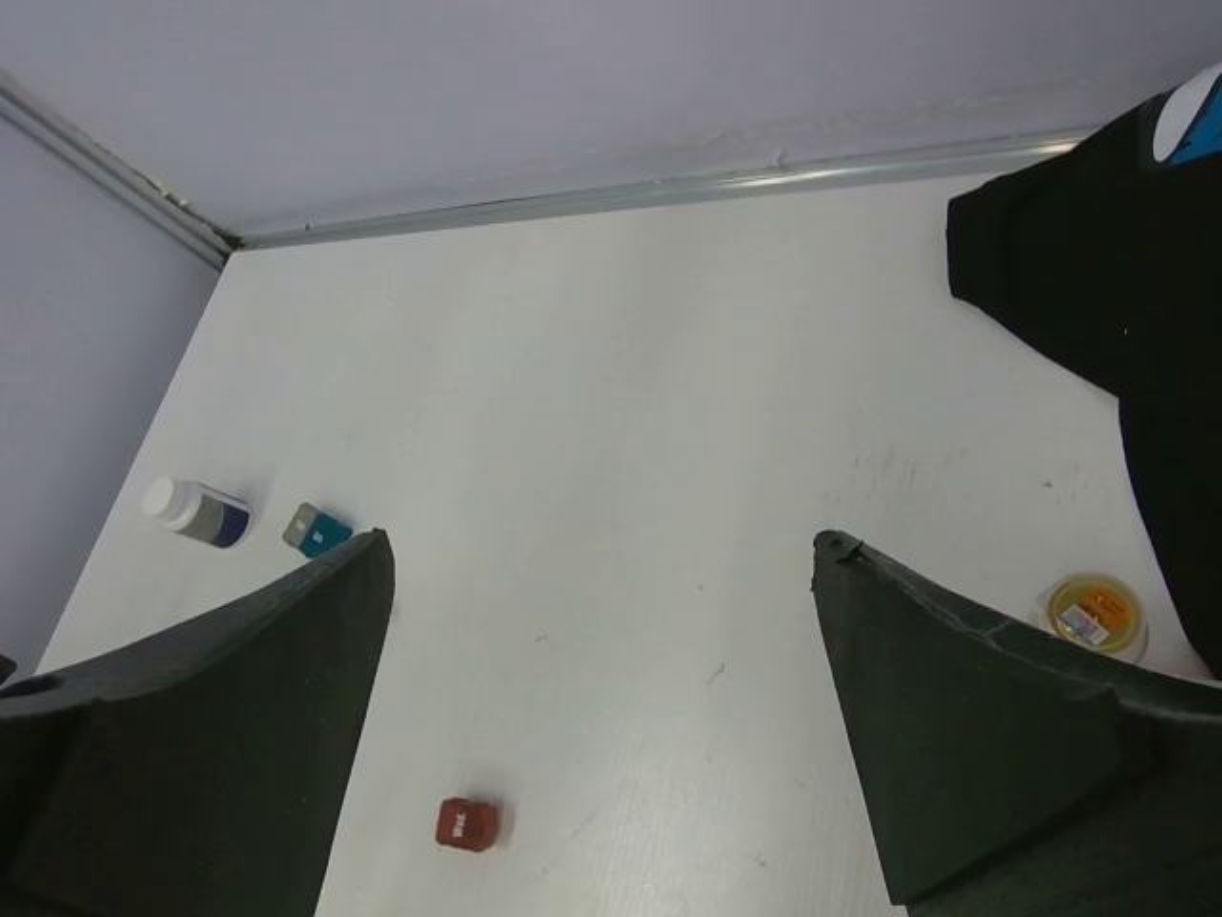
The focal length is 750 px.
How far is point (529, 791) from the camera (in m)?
0.51
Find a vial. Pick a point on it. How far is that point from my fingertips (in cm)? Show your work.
Where the fingertips would meet: at (601, 545), depth ≈ 14.9 cm
Vial: at (188, 507), depth ≈ 67.4 cm
Forward = object depth − fingertip depth = 67.4 − 14.9 = 52.5 cm
Right of the fingertips ≈ -38.3 cm
Down from the fingertips ≈ 2.5 cm
Total distance = √(forward² + right² + down²) = √(52.5² + (-38.3)² + 2.5²) = 65.0 cm
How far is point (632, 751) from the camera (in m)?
0.49
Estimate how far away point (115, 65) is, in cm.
71.2
